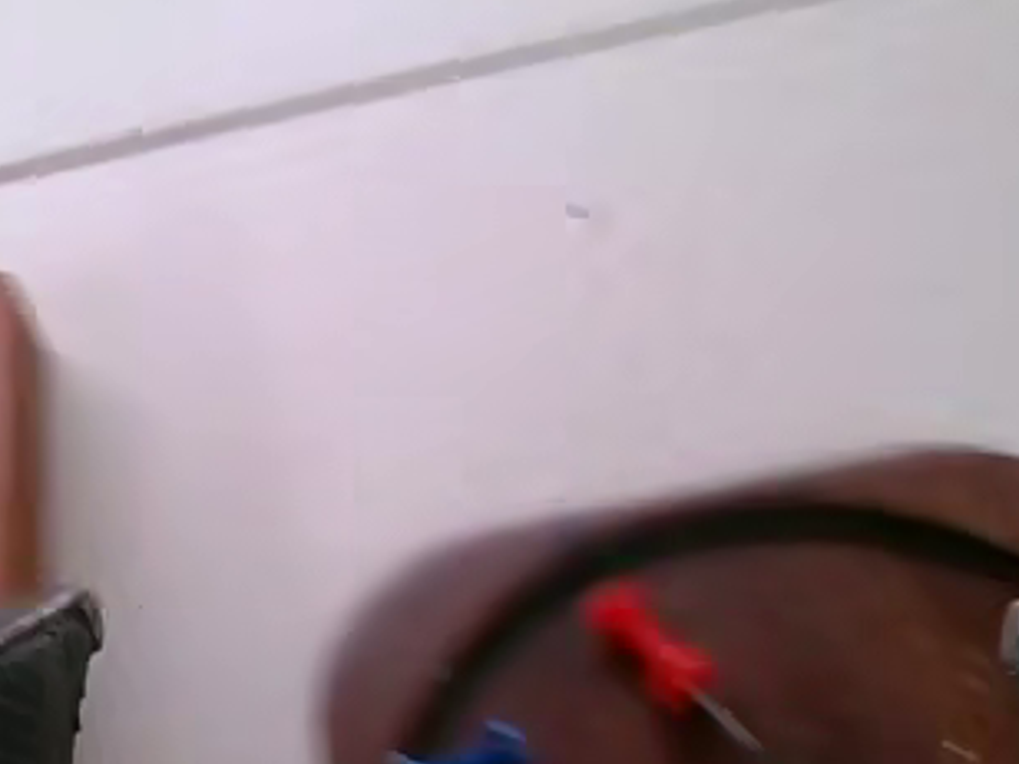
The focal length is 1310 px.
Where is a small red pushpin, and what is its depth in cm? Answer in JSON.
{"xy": [679, 673], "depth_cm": 14.1}
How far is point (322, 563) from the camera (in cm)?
15.7
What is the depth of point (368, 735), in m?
0.14
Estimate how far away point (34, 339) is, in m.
0.18
